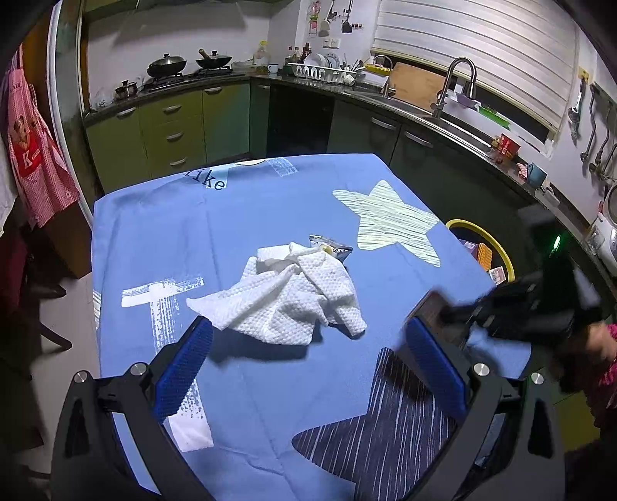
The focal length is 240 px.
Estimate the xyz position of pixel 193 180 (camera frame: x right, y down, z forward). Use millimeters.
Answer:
(-209, -136, 387)

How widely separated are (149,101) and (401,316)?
1.730 meters

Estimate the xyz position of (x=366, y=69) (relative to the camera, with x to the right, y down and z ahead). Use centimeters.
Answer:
(42.6, -130.3, 126.3)

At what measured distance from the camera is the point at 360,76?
1329mm

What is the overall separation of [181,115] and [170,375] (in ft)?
5.784

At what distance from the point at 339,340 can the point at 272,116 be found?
1626 mm

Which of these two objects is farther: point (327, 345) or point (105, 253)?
point (105, 253)

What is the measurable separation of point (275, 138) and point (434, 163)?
113.4 centimetres

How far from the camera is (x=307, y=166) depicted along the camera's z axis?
46.3cm

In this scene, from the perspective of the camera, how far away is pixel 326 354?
228 millimetres

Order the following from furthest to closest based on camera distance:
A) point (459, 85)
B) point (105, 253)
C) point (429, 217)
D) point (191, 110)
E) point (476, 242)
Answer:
1. point (191, 110)
2. point (459, 85)
3. point (476, 242)
4. point (429, 217)
5. point (105, 253)

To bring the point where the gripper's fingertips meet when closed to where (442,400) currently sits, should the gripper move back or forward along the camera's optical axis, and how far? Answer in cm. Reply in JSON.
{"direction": "back", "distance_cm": 6.4}

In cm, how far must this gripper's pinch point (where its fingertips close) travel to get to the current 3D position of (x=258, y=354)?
12.1

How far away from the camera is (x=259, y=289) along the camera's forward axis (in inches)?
8.55

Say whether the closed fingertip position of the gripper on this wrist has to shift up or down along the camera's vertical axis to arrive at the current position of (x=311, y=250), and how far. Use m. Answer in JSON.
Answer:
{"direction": "up", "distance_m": 0.038}

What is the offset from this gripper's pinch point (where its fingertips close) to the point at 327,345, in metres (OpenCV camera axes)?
(0.023, 0.061, 0.105)

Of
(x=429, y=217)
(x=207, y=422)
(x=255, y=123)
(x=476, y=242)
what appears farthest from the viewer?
(x=255, y=123)

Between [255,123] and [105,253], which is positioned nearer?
[105,253]

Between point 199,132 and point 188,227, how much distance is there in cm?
154.8

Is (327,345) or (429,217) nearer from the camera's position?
(327,345)

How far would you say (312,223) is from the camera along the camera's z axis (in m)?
0.364

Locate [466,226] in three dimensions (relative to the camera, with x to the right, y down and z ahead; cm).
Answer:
(42.8, -7.3, 52.5)

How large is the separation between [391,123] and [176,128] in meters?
1.393

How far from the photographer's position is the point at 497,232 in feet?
2.327

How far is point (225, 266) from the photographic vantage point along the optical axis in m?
0.289

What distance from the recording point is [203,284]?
266mm

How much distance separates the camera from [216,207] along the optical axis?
1.197ft
